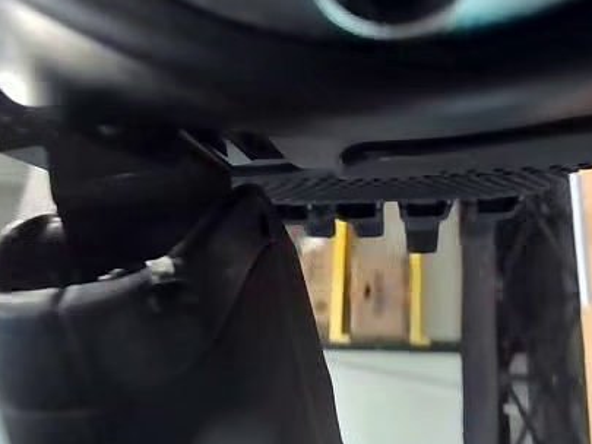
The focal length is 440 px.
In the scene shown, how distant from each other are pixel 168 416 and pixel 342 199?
0.052 meters

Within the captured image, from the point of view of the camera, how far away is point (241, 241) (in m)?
0.060

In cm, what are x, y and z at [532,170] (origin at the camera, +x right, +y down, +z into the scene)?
(4.0, -0.9, 7.2)

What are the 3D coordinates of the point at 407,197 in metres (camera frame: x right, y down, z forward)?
(0.022, -0.005, 0.086)

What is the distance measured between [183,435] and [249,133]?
1.51 inches

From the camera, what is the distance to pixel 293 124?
56 mm

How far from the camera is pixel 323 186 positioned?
80 millimetres

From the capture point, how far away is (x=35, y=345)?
0.047 meters

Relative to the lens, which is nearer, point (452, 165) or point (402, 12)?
point (402, 12)

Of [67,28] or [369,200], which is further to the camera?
[369,200]

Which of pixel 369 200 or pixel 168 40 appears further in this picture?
pixel 369 200

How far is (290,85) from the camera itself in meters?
0.051

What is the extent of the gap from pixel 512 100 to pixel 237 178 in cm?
4.3

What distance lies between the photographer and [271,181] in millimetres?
79

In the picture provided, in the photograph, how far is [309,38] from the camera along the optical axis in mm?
50

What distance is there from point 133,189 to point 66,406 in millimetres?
27

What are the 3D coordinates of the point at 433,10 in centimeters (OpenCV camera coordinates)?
(1.4, -2.2, 4.7)

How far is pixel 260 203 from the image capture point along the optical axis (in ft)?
0.219

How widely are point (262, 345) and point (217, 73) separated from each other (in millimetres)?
34

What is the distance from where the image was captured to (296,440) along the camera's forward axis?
0.212ft

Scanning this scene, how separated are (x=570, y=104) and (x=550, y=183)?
3.5 cm
